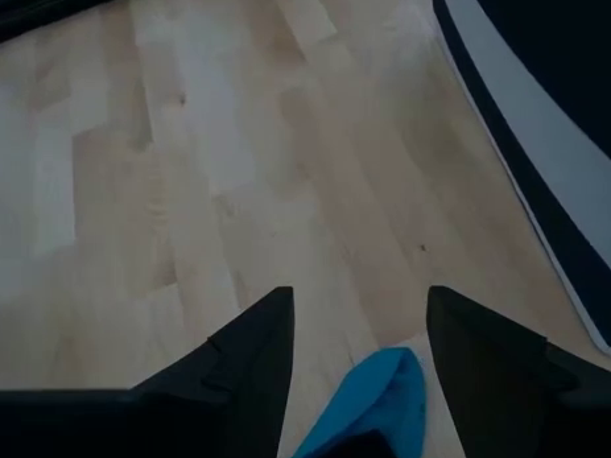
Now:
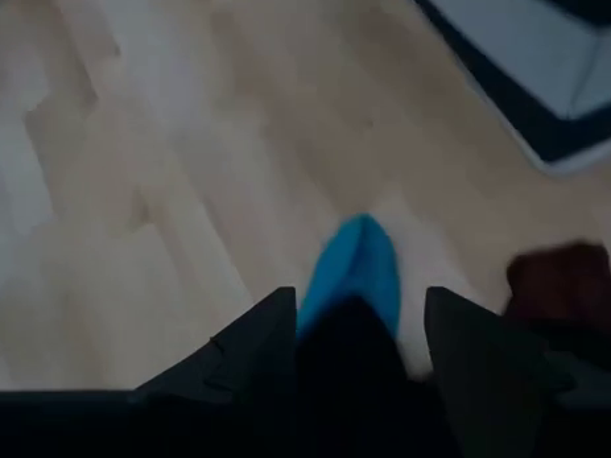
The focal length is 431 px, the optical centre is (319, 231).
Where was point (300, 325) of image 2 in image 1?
[306, 452]
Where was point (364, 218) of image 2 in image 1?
[404, 350]
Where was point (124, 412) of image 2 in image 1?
on the gripper
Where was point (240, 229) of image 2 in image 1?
hidden
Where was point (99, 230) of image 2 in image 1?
[117, 276]
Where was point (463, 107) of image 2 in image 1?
[521, 255]
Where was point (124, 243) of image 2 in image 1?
[140, 298]
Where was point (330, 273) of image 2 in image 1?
[355, 399]
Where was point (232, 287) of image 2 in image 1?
hidden
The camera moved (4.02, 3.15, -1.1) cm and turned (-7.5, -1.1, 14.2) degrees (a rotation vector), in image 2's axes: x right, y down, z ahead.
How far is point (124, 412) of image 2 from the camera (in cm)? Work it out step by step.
In image 1: it moves with the camera, so can't triangulate
Estimated depth ≈ 3.5 cm
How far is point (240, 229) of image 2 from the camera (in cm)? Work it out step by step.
In image 1: hidden, so can't triangulate
Estimated depth ≈ 33.5 cm
